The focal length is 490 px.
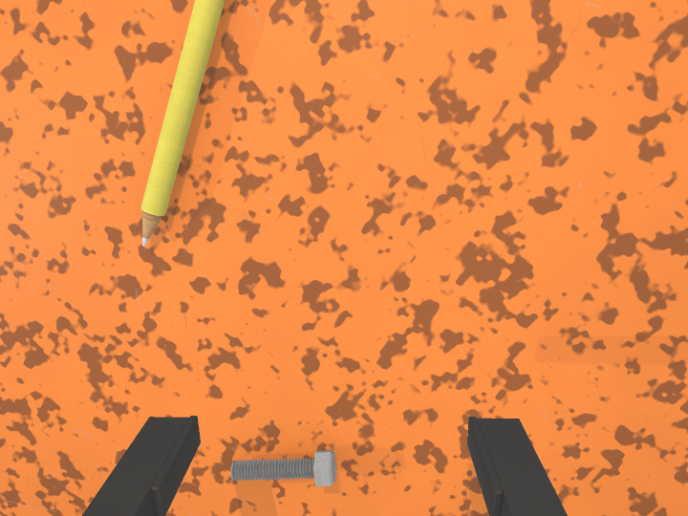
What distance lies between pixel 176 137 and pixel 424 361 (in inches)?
4.82

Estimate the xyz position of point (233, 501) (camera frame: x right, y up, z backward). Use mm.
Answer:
(-48, -106, -212)

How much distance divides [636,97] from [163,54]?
159 mm

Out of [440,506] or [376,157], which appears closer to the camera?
[376,157]

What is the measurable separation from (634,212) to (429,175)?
0.07m

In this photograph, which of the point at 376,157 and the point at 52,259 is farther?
the point at 52,259

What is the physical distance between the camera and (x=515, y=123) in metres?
0.16

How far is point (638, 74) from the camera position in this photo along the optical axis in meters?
0.16

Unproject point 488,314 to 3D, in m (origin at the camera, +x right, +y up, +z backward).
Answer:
(0.054, -0.021, -0.181)

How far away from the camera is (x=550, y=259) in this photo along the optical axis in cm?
17.3

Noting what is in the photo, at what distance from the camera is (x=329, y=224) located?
17.8 cm

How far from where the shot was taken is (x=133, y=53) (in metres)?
0.17

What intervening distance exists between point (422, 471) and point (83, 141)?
0.604ft

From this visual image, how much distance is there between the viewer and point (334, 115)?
0.17 m

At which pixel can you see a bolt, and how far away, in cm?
(289, 468), 19.5 cm

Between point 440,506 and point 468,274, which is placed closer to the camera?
point 468,274

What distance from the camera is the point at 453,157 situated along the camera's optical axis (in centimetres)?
16.8

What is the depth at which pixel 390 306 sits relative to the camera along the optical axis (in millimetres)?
183

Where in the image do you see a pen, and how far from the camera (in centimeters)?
(180, 112), 16.5 centimeters
